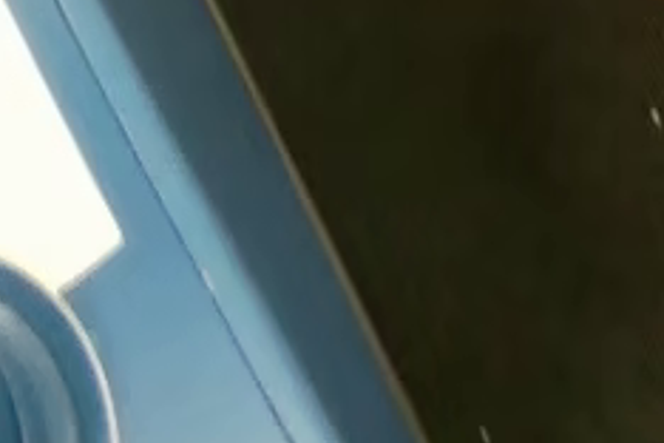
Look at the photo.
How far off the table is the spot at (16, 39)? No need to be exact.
2 in
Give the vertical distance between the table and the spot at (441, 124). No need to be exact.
0 in
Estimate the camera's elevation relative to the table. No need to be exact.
6 in
